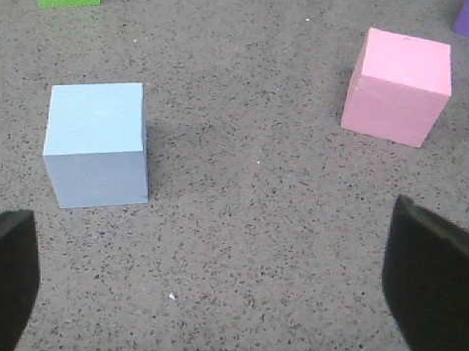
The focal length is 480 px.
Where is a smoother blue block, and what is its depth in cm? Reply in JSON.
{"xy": [94, 151], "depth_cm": 29.5}
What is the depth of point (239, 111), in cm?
40.6
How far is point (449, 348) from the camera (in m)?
0.079
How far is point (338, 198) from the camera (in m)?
0.352
